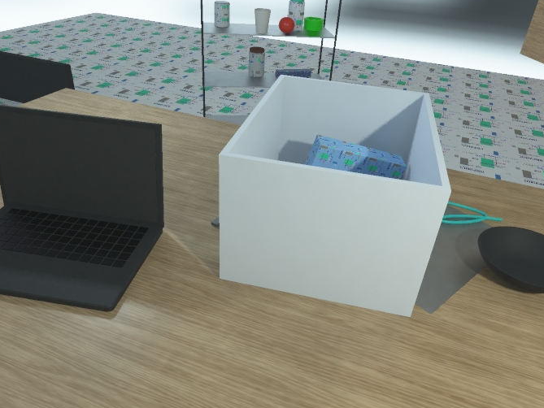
So which is further, point column 298, row 188 or the bowl at pixel column 530, row 260? Answer in JSON.

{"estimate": "bowl at pixel column 530, row 260"}

How far away does the laptop at pixel column 66, row 209 sit from the point where this was shot? In meters, please. Answer in JSON.

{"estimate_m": 0.813}

How far off is the laptop at pixel column 66, row 209 from the bowl at pixel column 530, row 260? In meters, please. Answer in JSON.

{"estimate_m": 0.845}

Tell me whether point column 137, row 215 is closer to the camera than point column 497, row 340. Answer in JSON.

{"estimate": false}

